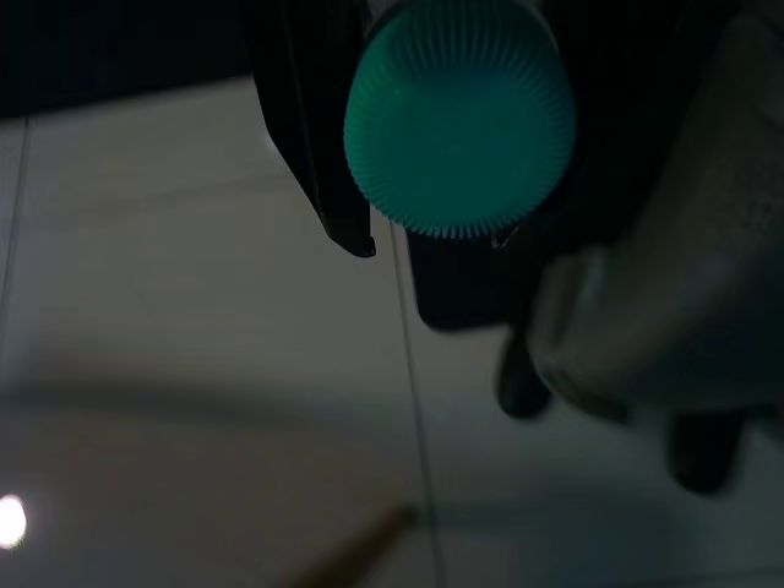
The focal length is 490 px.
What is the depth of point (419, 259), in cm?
66.4
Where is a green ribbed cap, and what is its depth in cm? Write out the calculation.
Pixel: (461, 110)
Edges: (346, 118), (575, 118)
Apparent size = 575 - 346 = 229 px
Real size ≈ 3.2 cm
Distance = focal length × real size / apparent size = 490 × 3.2 / 229 = 6.8 cm
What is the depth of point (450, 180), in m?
0.07
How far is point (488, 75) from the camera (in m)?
0.06
